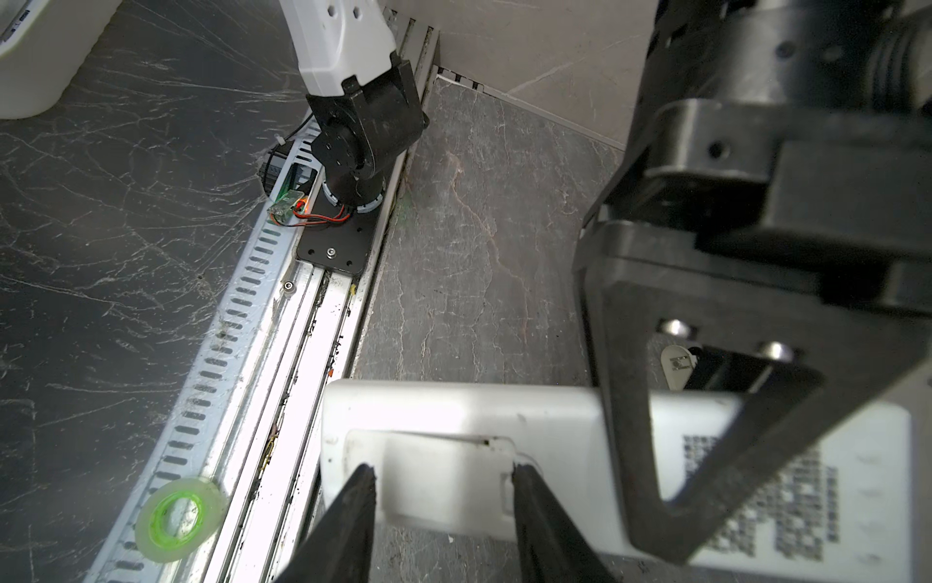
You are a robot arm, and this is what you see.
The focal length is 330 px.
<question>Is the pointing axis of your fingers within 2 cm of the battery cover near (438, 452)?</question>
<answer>Yes.</answer>
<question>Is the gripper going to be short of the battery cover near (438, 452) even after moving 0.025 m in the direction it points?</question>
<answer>No.</answer>
